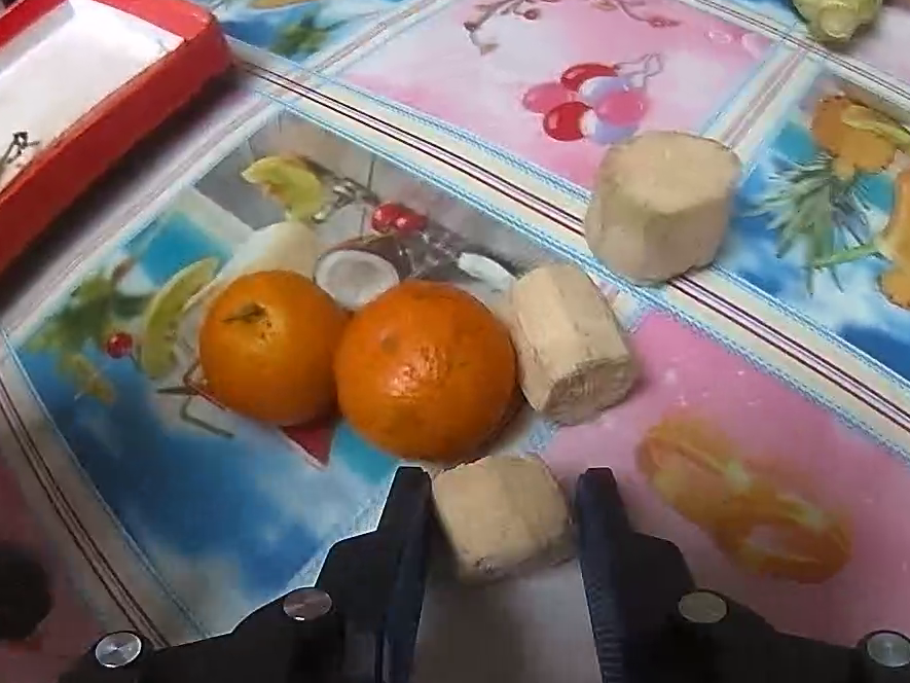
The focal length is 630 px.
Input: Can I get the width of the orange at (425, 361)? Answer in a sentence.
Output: I'd put it at 3.5 cm.
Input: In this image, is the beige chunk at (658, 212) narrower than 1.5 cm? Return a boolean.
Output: false
